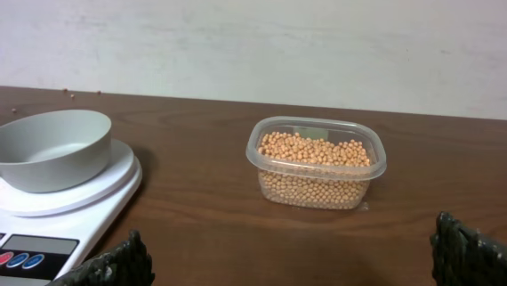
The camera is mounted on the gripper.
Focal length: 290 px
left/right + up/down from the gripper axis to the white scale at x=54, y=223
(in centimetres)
Go 22.6 cm left and 11.3 cm down.
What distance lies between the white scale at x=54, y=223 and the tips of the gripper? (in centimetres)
That's about 29.6 cm.
